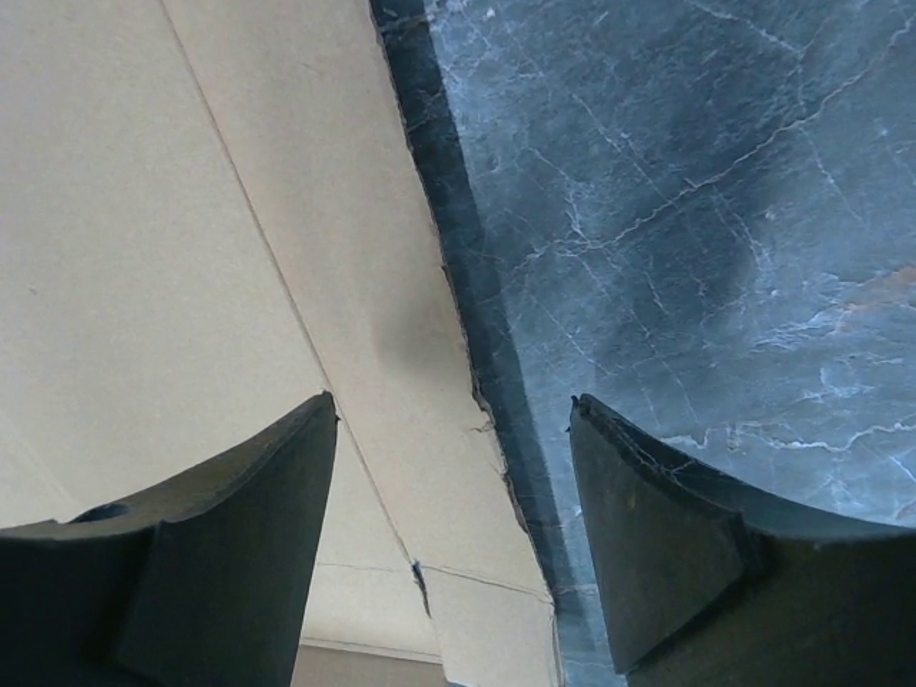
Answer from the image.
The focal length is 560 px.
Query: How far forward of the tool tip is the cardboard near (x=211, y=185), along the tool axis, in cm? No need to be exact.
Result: 6 centimeters
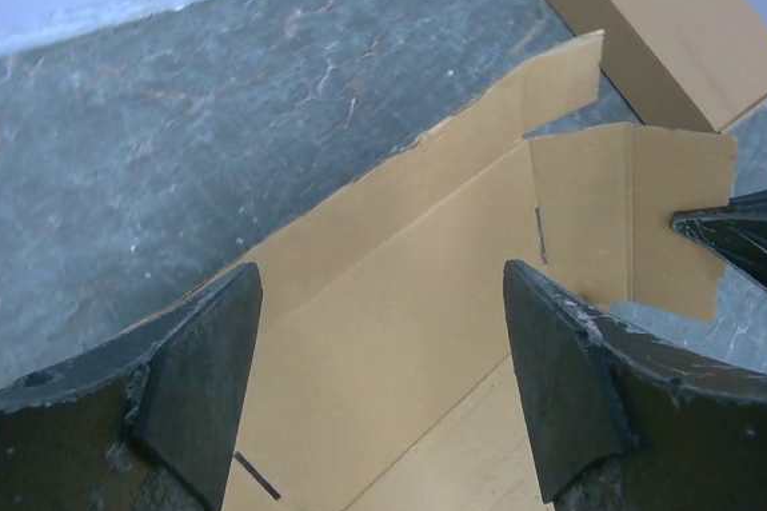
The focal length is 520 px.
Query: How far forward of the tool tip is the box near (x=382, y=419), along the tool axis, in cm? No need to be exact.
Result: 4 centimeters
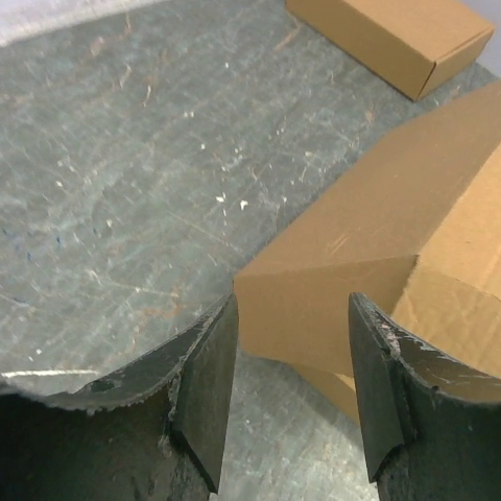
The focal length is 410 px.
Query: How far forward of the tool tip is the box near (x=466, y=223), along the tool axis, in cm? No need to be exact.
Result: 5 centimeters
